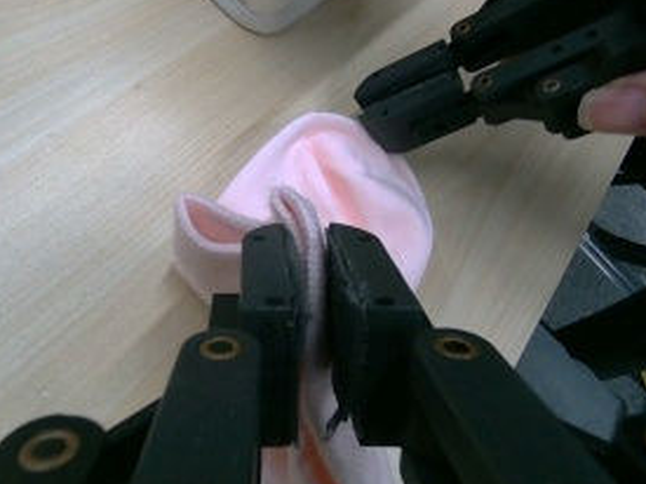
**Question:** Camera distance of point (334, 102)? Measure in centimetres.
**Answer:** The camera is 22.6 cm from point (334, 102).

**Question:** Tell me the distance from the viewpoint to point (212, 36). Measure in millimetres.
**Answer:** About 206 mm.

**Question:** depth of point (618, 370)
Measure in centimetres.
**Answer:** Roughly 47.9 cm.

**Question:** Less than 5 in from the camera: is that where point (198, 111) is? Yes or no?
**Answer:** No.

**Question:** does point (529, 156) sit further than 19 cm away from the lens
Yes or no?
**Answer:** Yes.

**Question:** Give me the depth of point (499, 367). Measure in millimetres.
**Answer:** Looks like 68 mm.

